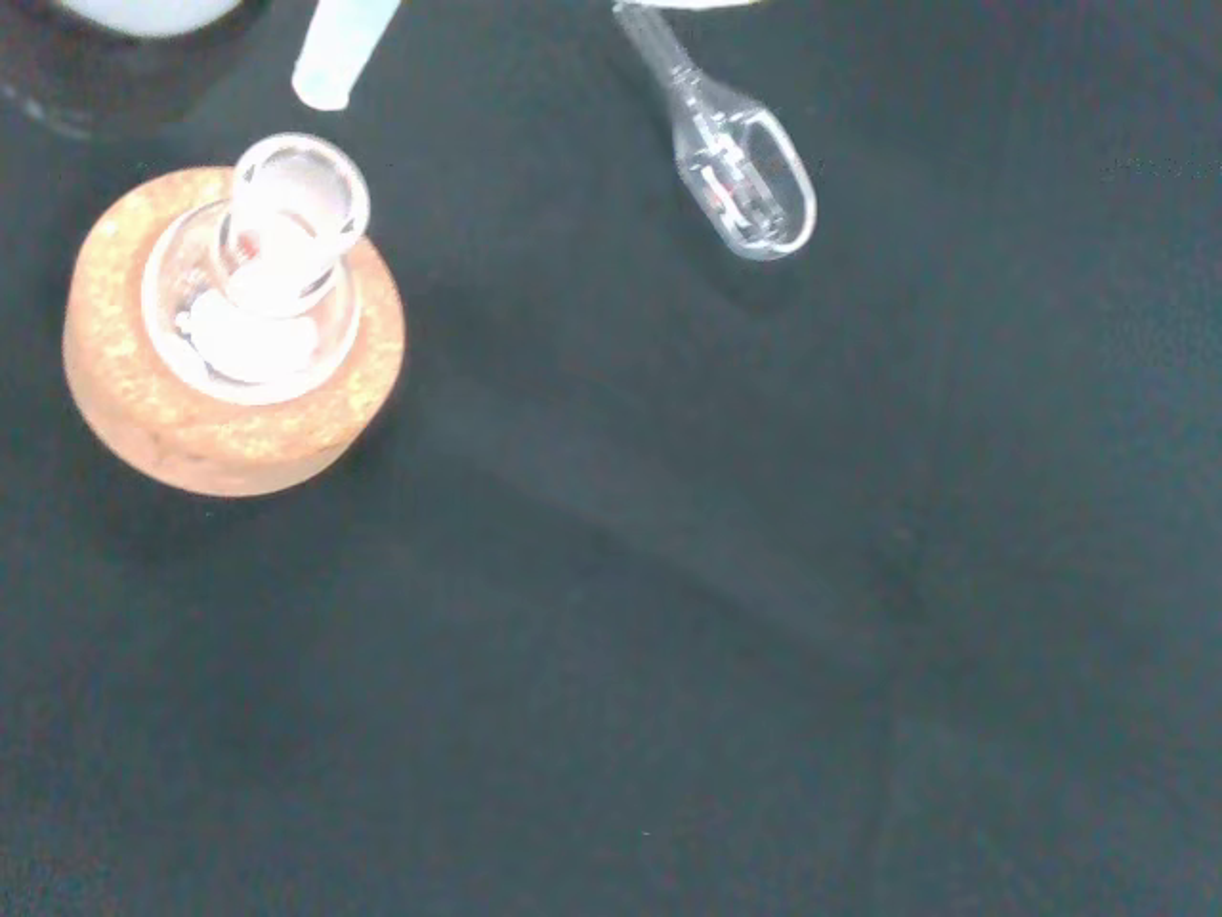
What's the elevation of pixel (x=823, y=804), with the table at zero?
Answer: Its height is 0.0 in.
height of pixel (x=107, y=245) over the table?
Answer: It's 1.2 in up.
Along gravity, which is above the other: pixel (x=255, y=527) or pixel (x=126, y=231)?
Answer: Pixel (x=126, y=231) is higher.
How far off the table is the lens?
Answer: The camera is at 11.7 in.
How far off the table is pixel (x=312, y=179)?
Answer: It's 3.1 in up.
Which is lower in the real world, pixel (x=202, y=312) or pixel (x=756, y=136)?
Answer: It's pixel (x=756, y=136).
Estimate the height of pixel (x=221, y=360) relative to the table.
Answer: Its height is 1.3 in.
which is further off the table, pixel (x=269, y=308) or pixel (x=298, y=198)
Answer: Pixel (x=298, y=198) is higher.
